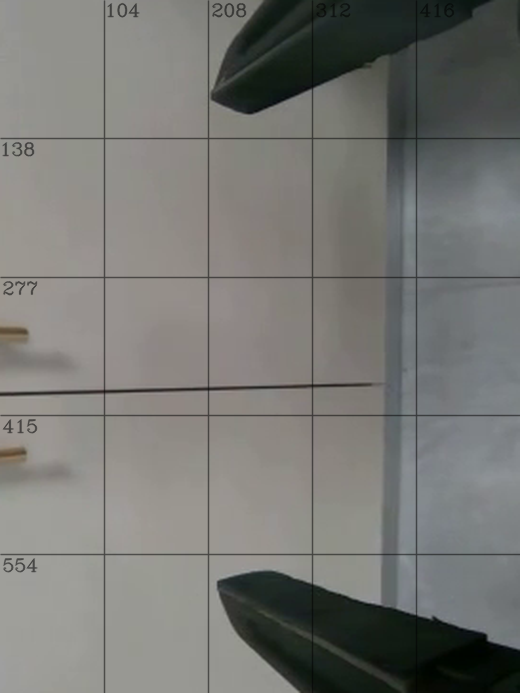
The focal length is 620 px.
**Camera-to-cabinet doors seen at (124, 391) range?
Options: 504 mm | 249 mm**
504 mm

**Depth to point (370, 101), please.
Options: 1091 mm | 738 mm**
738 mm

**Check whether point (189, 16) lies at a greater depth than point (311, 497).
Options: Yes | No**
No

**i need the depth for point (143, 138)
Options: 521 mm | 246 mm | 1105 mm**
521 mm

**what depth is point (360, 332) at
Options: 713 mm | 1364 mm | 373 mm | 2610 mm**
713 mm

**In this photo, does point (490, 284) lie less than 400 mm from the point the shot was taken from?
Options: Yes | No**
No

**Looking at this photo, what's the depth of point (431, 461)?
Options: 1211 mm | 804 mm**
804 mm

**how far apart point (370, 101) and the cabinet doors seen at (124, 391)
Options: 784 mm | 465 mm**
465 mm

